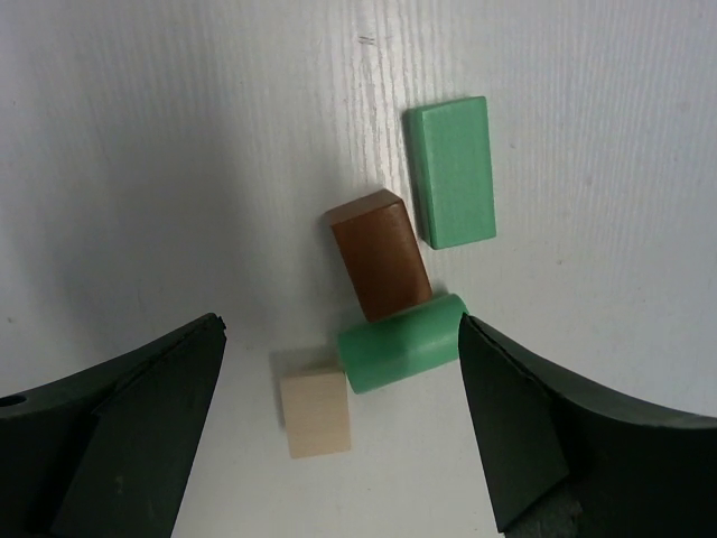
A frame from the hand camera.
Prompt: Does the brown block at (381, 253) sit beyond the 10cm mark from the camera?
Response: Yes.

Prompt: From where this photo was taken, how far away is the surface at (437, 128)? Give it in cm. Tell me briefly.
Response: Maybe 17.5cm.

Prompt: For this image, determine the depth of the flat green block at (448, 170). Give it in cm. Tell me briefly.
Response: 18.1cm, roughly.

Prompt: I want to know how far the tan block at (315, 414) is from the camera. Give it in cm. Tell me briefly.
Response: Estimated at 20.2cm.

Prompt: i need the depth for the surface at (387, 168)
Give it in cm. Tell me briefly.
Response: About 19.1cm.

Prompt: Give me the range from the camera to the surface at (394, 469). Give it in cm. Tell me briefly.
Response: 24.6cm, roughly.

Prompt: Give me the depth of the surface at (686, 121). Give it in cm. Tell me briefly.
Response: Estimated at 20.4cm.

